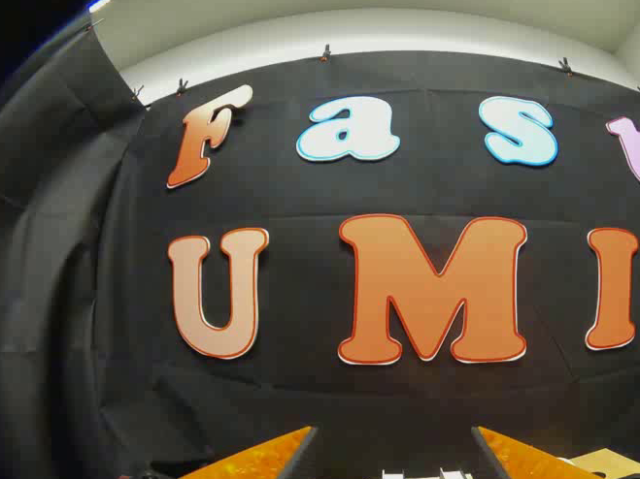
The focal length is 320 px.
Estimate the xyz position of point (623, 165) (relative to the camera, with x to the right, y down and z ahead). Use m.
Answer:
(0.779, -0.287, 0.518)

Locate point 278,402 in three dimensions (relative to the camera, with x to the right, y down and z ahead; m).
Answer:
(-0.111, 0.396, 0.592)

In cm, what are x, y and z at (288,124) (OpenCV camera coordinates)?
(-9.3, -33.6, 75.3)

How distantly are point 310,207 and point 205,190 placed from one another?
30.0cm

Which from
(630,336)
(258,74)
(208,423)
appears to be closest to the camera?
(630,336)

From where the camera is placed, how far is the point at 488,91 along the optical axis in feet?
2.17

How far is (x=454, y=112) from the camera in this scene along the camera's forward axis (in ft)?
2.15

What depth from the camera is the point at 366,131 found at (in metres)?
0.69

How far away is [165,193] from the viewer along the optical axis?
2.615 feet

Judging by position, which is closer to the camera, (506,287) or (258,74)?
(506,287)

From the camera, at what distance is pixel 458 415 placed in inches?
19.86

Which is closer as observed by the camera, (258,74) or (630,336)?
(630,336)

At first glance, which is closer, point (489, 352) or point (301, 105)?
point (489, 352)

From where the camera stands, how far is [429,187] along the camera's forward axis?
2.025 ft

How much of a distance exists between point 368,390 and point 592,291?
55.8 cm

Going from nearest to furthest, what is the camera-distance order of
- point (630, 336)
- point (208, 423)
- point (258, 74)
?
point (630, 336) → point (208, 423) → point (258, 74)

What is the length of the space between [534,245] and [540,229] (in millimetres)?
46

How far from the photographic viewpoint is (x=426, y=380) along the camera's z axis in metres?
0.53

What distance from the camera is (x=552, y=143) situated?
57.3 centimetres

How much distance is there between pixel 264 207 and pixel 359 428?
59.4 centimetres

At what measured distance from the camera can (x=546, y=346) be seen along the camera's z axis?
48.0 centimetres

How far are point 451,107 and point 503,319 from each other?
22.98 inches

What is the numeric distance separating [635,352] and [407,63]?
107.8 cm
